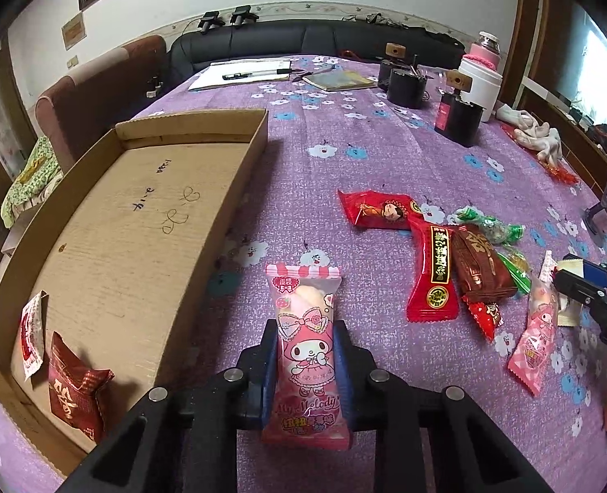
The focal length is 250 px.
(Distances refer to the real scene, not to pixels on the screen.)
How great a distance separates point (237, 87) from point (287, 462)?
0.479 meters

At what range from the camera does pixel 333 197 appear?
0.187 metres

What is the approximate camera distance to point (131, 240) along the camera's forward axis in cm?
15.7

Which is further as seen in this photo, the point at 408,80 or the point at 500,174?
the point at 408,80

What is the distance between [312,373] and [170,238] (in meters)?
0.130

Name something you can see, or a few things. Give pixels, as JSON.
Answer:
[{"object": "shallow cardboard box", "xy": [243, 175]}, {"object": "dark red packet", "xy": [77, 392]}, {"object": "small red-white sachet", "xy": [32, 339]}]

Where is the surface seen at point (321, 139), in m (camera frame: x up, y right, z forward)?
(0.108, 0.018, 0.237)

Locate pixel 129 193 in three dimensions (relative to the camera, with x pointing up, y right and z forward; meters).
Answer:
(0.052, -0.162, 0.190)

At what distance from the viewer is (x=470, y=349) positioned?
116 millimetres

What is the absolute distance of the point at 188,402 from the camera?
0.065 metres

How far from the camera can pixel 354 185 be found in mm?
196

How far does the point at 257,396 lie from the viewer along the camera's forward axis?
69mm

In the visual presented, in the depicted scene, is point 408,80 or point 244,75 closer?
point 408,80

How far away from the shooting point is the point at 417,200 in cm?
19.0

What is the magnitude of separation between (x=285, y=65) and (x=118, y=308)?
1.801 ft

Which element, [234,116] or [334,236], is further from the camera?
[234,116]

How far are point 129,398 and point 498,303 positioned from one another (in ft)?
0.788

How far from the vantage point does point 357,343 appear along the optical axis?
123 millimetres
